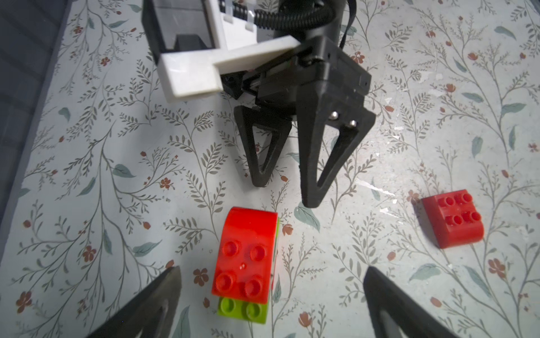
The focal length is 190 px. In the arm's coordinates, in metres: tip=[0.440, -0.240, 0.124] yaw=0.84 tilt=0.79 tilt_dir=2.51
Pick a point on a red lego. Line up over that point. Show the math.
Red lego: at (450, 210)
Where the gripper would land: (271, 271)
Offset right in the picture ~ 0.163 m
Offset up in the picture ~ 0.036 m
Picture right, in the arm's axes = (cos(yaw), sin(yaw)) = (cos(0.84), sin(0.84)) = (0.667, 0.745)
Picture up, in the arm's axes = (-sin(yaw), cos(yaw)) = (-0.745, 0.667)
Move = offset right * picture right + offset up * picture up = 0.163 * (0.667, 0.745) + 0.036 * (-0.745, 0.667) = (0.082, 0.145) m
New position = tip + move = (0.440, -0.240) + (0.082, 0.145) = (0.522, -0.095) m
Length of the move = sqrt(0.082**2 + 0.145**2) = 0.167 m
Already lined up (within 0.02 m)? 0.167 >= 0.02, so no
